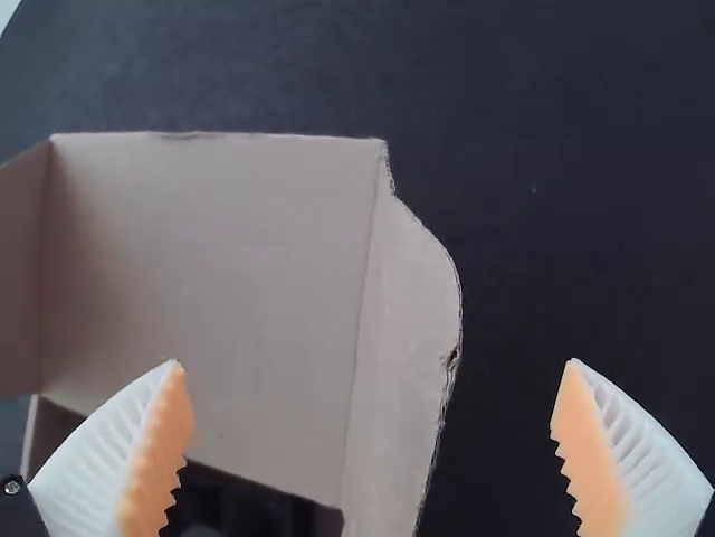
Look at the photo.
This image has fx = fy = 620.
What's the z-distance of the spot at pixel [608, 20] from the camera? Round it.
33 centimetres.
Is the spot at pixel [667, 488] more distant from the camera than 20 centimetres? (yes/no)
no
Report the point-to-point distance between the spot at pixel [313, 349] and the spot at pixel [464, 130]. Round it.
That's roughly 18 centimetres.
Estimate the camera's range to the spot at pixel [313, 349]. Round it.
I'd say 21 centimetres.
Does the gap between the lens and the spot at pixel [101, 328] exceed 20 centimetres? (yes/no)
yes
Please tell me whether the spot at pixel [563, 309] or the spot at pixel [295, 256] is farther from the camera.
The spot at pixel [563, 309], I'd say.
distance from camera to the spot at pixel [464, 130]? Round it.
It's roughly 33 centimetres from the lens.
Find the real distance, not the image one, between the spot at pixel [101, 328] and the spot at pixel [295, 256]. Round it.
Straight line: 10 centimetres.
